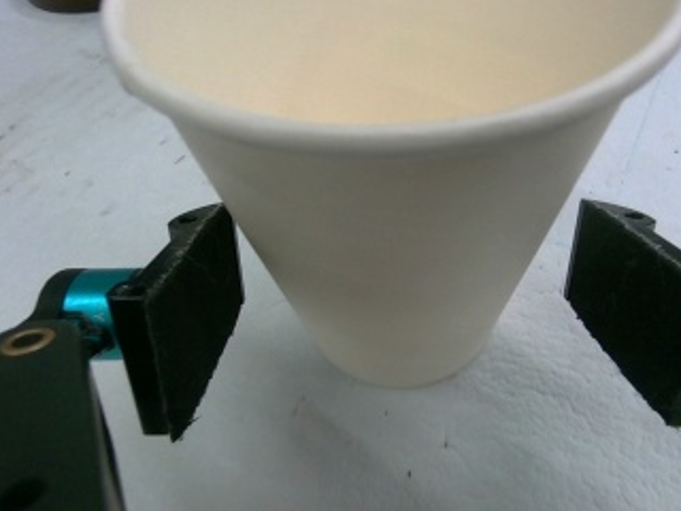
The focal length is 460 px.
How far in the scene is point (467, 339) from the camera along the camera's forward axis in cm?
9.1

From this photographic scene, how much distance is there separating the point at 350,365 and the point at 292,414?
2.0cm

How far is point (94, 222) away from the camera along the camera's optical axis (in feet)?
0.543

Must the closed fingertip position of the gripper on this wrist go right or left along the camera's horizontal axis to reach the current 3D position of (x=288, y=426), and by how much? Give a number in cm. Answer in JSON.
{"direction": "left", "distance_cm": 2.8}

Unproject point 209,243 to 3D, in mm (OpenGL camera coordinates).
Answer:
(-24, 2, -89)

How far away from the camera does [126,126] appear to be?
19.7cm

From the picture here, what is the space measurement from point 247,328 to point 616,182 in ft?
0.416

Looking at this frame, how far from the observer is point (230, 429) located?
0.381ft

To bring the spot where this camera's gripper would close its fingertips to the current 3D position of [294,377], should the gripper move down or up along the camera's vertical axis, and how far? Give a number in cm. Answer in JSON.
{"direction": "down", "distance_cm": 2.6}

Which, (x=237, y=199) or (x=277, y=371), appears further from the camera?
(x=277, y=371)

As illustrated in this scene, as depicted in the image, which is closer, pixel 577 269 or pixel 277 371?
pixel 577 269

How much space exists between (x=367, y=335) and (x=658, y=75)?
178 mm

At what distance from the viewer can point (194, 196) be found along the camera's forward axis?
6.56 inches

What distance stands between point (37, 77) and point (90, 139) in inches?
2.67

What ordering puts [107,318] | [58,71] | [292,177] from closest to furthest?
[292,177], [107,318], [58,71]

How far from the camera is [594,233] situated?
0.089m

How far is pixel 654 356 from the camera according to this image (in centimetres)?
7.4

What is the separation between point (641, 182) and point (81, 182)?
199mm

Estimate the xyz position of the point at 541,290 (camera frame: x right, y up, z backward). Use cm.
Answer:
(5.7, -1.0, -12.7)

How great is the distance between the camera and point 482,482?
0.101 metres

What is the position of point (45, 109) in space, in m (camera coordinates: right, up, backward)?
(-0.130, 0.065, -0.212)

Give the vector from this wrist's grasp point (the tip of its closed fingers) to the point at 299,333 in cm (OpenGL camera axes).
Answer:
(-2.7, -1.5, -1.8)

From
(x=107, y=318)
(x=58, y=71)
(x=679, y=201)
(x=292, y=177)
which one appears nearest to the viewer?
(x=292, y=177)

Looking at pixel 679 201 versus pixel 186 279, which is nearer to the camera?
pixel 186 279

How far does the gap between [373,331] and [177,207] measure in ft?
0.356

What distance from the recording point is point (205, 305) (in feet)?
0.280

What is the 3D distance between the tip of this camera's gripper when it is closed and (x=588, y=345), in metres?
0.052
